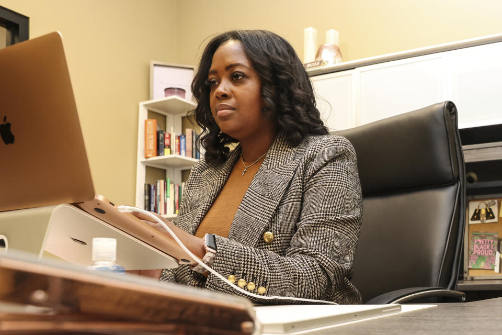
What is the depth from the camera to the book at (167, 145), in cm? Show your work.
Edge pixels: (167, 132), (167, 155)
Real size across the line of sight ~ 17.0 cm
Size in the image = 155 - 132 = 23 px
Focal length ~ 480 px
Depth = focal length * real size / size in the image = 480 * 17.0 / 23 = 354.8 cm
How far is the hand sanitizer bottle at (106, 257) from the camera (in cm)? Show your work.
Edge pixels: (88, 268), (124, 268)
Real size across the line of sight ~ 4.3 cm
Size in the image = 124 - 88 = 36 px
Depth = focal length * real size / size in the image = 480 * 4.3 / 36 = 57.3 cm
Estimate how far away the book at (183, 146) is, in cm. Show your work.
Edge pixels: (182, 134), (183, 155)
Real size across the line of sight ~ 15.7 cm
Size in the image = sqrt((183 - 182)**2 + (155 - 134)**2) = 21 px
Depth = focal length * real size / size in the image = 480 * 15.7 / 21 = 358.9 cm
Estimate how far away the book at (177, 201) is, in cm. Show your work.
Edge pixels: (177, 184), (177, 213)
Real size across the line of sight ~ 21.5 cm
Size in the image = 213 - 184 = 29 px
Depth = focal length * real size / size in the image = 480 * 21.5 / 29 = 355.9 cm
